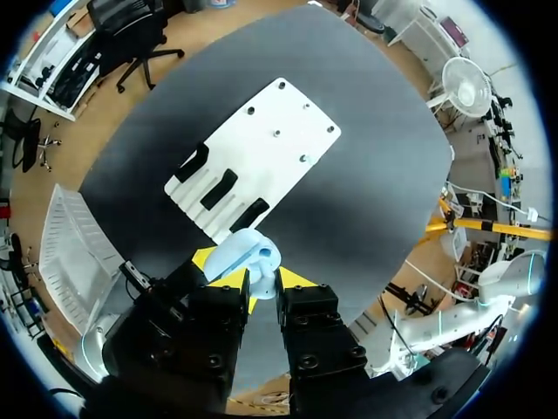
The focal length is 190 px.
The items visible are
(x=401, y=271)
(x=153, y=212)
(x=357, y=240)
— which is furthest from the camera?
(x=401, y=271)

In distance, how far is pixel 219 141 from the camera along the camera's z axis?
28.6 centimetres

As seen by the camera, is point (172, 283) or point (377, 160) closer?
point (172, 283)

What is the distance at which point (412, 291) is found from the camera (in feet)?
4.162

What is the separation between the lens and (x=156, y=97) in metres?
0.276

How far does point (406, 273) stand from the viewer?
1250mm

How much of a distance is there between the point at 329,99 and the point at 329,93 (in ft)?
0.045

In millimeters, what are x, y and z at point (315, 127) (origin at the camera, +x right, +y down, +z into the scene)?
(83, -136, 303)

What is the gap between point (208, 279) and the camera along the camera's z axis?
10.4 centimetres

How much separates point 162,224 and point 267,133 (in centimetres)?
24.1

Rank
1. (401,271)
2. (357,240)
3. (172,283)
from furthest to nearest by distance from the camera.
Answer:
(401,271) → (357,240) → (172,283)

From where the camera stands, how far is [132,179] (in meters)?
0.276

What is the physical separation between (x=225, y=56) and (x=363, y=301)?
60.7 cm

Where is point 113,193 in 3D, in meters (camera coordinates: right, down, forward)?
(-0.308, -0.020, 0.272)

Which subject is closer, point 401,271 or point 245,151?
point 245,151

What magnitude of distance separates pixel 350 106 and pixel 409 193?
0.237 m

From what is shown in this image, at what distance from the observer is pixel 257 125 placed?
0.292 m

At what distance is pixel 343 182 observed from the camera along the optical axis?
31.6cm

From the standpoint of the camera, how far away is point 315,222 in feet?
1.022

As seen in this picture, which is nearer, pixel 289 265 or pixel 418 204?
pixel 289 265

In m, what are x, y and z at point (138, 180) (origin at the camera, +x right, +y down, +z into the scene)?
(-0.241, -0.042, 0.278)

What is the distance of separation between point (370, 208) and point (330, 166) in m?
0.120

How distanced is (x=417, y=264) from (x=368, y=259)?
1.572m
